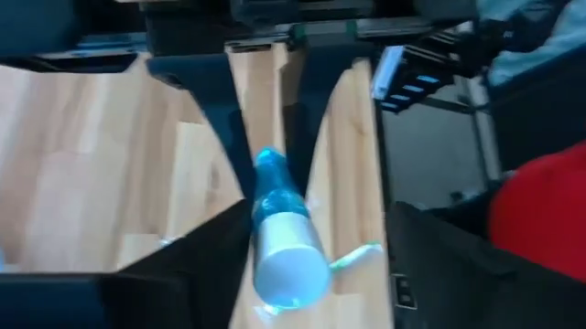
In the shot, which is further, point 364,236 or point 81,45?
point 364,236

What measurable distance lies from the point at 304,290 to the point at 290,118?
0.238 ft

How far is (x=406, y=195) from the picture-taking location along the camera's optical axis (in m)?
1.616

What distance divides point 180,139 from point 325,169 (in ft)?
0.688

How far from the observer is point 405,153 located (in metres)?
1.694

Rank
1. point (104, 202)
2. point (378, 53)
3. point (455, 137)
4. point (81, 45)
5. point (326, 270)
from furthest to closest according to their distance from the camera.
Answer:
1. point (455, 137)
2. point (378, 53)
3. point (104, 202)
4. point (81, 45)
5. point (326, 270)

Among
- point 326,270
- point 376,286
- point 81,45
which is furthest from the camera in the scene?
point 376,286

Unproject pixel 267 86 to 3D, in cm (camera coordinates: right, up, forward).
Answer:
(-4.1, 12.3, 45.1)

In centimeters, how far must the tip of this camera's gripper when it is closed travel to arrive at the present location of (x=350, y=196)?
35.6

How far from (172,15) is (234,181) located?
0.980ft

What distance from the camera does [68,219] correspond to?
31.2 centimetres

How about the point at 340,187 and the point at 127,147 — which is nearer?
the point at 127,147

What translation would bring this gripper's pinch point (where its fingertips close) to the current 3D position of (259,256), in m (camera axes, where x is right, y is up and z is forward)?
(-0.020, -0.006, -0.025)

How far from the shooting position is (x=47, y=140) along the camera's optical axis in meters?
0.323

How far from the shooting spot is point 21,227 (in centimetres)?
29.5

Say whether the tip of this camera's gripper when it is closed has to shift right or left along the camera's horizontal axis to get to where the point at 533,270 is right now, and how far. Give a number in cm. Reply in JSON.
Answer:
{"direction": "right", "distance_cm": 3.9}

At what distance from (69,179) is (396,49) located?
1.655 feet

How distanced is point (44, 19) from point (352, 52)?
10.3 cm

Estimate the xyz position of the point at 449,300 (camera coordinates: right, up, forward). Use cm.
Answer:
(3.8, -3.3, 7.2)

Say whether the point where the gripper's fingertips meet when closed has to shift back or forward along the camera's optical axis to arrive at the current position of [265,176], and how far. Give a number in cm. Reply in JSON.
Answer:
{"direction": "forward", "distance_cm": 1.9}

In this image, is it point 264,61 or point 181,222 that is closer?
point 181,222

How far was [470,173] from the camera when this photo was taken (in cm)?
186.2

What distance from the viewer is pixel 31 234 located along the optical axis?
0.297 metres

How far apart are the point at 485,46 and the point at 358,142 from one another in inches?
13.77

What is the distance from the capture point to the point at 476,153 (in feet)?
6.363

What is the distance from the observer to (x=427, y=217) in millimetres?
89

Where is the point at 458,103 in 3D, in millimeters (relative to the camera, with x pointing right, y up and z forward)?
(1120, 436, 2022)
